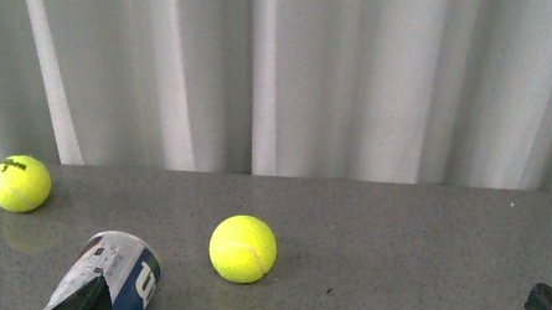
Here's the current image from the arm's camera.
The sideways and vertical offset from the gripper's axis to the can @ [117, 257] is 139 mm to the left and 199 mm down.
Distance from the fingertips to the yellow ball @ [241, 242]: 381 mm.
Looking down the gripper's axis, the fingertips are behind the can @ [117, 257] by 260 mm.
